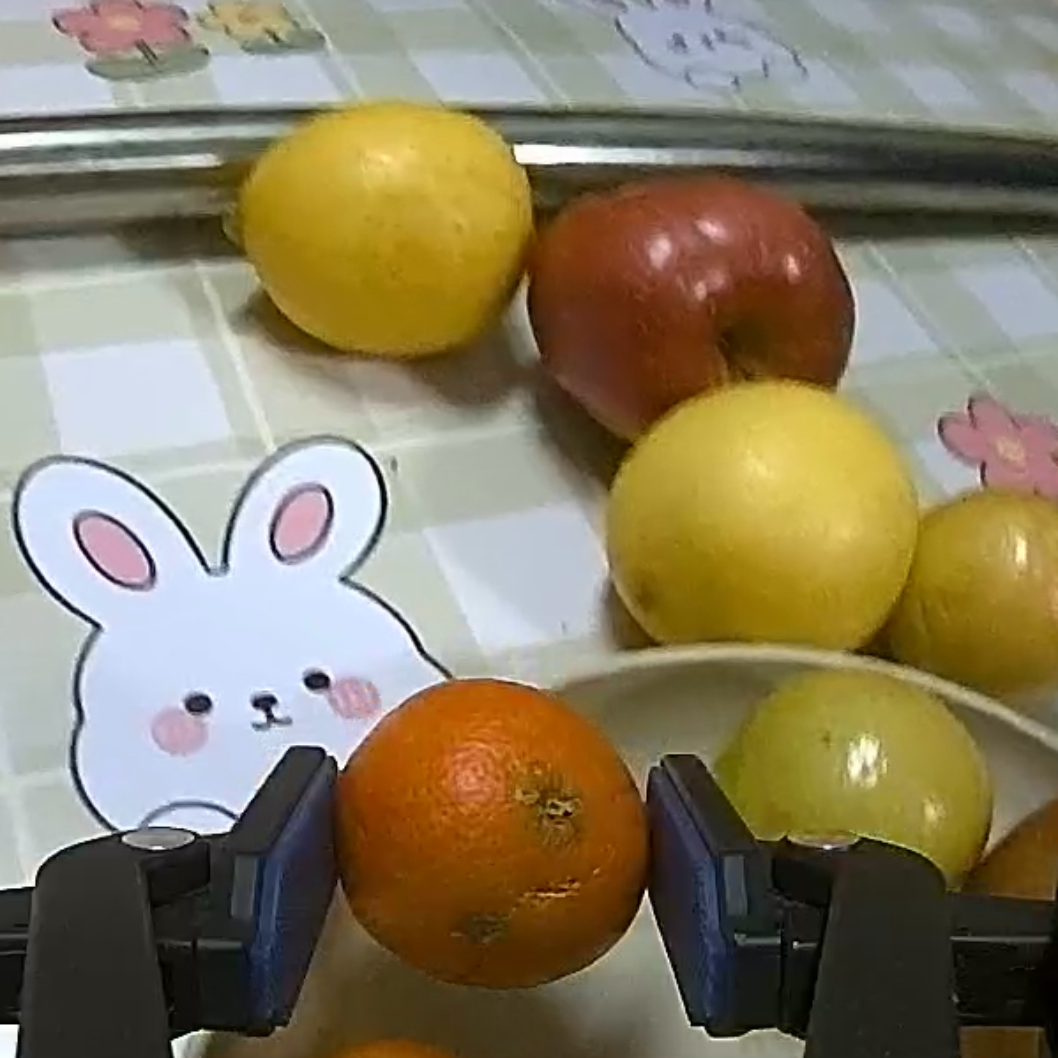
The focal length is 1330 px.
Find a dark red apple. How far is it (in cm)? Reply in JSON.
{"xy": [670, 292], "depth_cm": 25.1}
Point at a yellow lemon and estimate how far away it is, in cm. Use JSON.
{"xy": [385, 219], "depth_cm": 25.8}
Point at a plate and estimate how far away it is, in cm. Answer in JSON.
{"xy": [601, 1057], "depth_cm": 18.4}
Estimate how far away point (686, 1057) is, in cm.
18.8
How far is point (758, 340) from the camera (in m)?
0.26
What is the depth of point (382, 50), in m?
0.39
